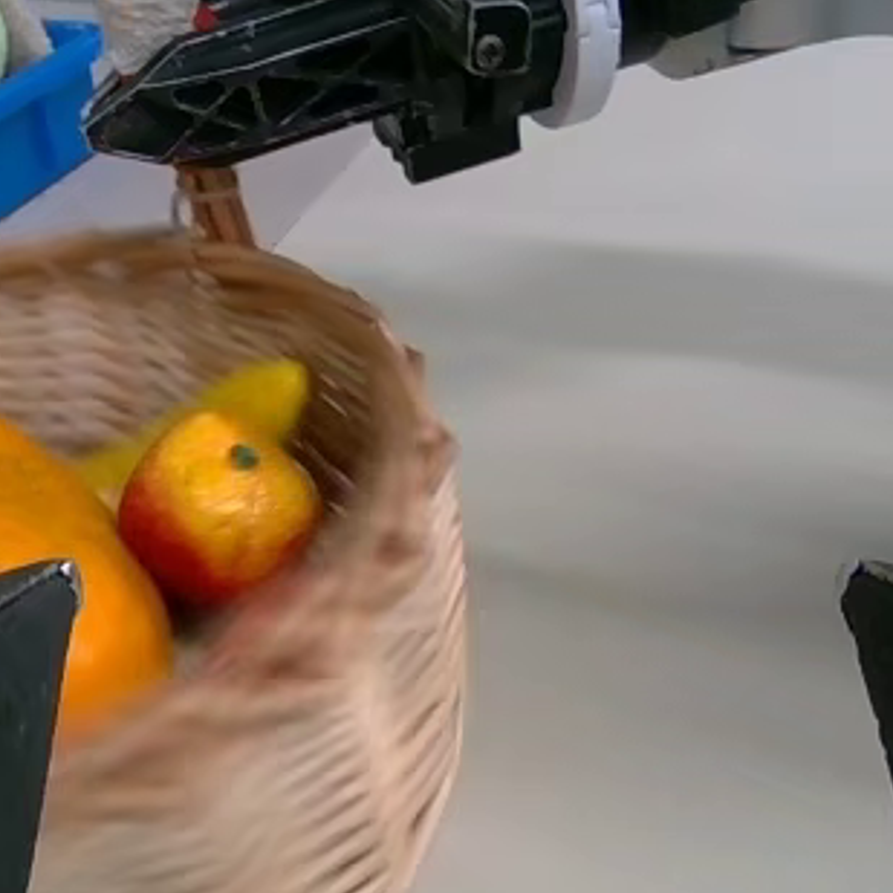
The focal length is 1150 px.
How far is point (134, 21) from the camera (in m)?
0.236
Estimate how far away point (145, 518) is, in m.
0.280
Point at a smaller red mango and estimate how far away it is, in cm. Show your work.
Pixel: (212, 501)
Edge pixels: (143, 562), (285, 453)
Span in the image = sqrt((285 - 143)^2 + (562 - 453)^2) = 179 px
True span: about 4.4 cm
Depth = focal length * true span / span in the image = 1150 * 4.4 / 179 = 28.3 cm
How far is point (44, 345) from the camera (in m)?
0.326
